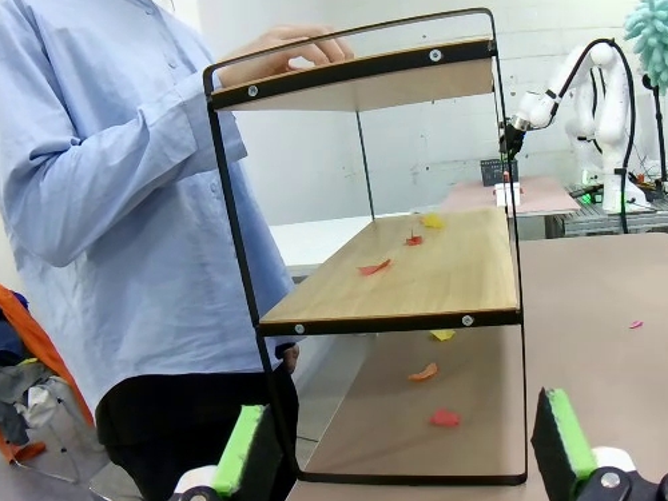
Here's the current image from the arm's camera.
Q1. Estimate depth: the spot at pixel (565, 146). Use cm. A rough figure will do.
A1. 318

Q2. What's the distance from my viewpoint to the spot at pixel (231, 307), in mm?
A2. 562

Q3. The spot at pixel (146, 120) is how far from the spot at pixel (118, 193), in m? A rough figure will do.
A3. 0.07

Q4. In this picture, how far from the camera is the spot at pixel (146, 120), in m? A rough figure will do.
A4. 0.41

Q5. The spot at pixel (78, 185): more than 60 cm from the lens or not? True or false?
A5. false

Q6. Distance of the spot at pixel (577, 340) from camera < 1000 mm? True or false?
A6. true

